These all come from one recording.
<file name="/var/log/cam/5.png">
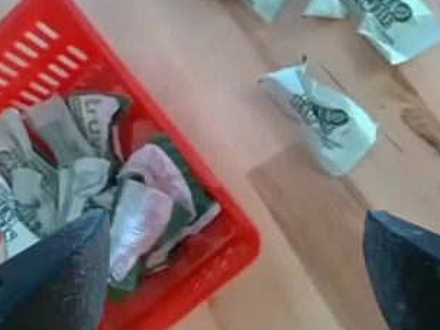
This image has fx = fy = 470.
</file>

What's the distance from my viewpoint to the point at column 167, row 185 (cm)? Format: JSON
{"answer_cm": 22.2}
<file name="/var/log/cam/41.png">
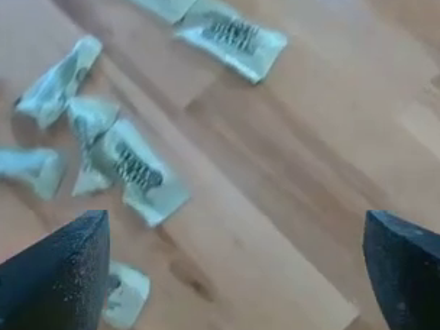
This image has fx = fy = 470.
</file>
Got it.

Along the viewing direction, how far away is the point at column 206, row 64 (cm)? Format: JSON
{"answer_cm": 27.4}
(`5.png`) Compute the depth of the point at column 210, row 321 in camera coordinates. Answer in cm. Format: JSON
{"answer_cm": 22.9}
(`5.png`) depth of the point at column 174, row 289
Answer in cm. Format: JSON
{"answer_cm": 21.3}
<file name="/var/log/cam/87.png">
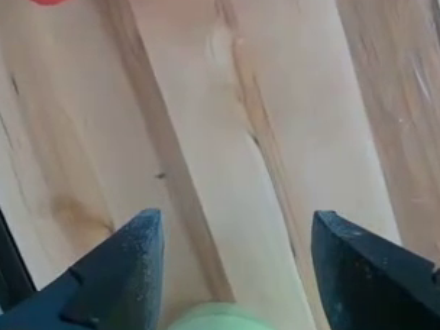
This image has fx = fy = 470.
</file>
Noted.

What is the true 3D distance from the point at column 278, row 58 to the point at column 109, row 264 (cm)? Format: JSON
{"answer_cm": 15.7}
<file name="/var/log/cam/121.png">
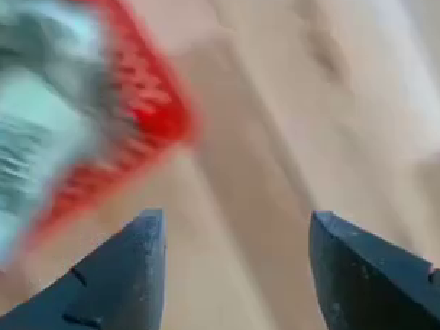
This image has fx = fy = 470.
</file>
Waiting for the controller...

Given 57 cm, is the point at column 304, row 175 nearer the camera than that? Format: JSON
{"answer": true}
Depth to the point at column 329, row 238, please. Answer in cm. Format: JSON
{"answer_cm": 9.4}
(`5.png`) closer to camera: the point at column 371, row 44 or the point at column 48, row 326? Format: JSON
{"answer": "point at column 48, row 326"}
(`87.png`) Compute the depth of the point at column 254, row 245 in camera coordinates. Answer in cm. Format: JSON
{"answer_cm": 23.5}
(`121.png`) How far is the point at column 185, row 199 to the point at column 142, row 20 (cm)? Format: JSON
{"answer_cm": 8.3}
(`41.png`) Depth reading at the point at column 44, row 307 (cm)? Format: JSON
{"answer_cm": 7.1}
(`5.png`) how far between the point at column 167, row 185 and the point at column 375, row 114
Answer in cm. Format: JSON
{"answer_cm": 10.3}
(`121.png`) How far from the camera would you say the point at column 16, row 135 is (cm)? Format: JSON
{"answer_cm": 15.1}
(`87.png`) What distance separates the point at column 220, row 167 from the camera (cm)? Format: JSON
{"answer_cm": 22.5}
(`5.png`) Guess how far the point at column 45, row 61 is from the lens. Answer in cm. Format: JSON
{"answer_cm": 23.3}
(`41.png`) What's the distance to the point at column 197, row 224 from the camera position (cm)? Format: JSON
{"answer_cm": 25.8}
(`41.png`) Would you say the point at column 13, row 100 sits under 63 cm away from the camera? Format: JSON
{"answer": true}
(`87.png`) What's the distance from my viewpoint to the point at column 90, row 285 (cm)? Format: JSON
{"answer_cm": 7.0}
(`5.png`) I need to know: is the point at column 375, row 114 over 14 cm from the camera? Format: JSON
{"answer": true}
